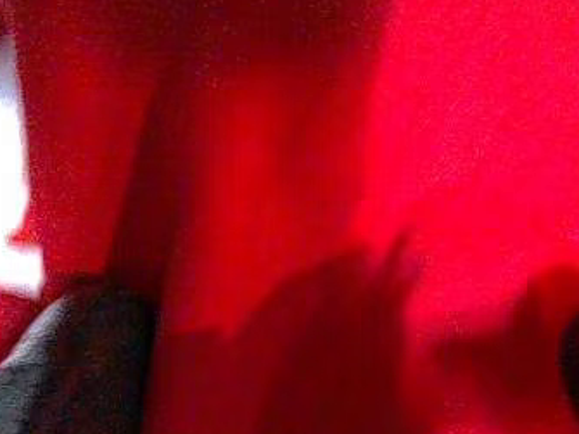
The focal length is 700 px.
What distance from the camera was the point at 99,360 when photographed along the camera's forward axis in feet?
0.257

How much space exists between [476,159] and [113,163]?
51 mm

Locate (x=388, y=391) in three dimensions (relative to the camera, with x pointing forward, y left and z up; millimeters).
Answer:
(98, -14, -25)

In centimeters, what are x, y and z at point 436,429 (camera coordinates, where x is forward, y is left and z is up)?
(9.8, -2.1, -3.1)

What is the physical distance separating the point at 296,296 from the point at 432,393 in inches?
0.98

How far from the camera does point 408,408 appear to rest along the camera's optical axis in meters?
0.098

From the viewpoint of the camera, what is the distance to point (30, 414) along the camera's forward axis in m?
0.065

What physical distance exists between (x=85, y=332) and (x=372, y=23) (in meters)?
0.052

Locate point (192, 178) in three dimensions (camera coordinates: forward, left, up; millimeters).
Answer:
(92, 13, 5)

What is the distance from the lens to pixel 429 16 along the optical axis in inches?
3.66

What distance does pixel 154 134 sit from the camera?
0.094 m

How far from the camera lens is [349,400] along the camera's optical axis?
0.097m

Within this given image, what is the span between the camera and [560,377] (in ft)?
0.332

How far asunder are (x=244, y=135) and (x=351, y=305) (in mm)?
27

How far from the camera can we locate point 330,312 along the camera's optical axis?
96 mm

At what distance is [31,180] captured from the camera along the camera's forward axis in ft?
0.328

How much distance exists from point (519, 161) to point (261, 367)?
0.156ft

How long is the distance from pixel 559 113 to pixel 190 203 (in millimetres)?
55
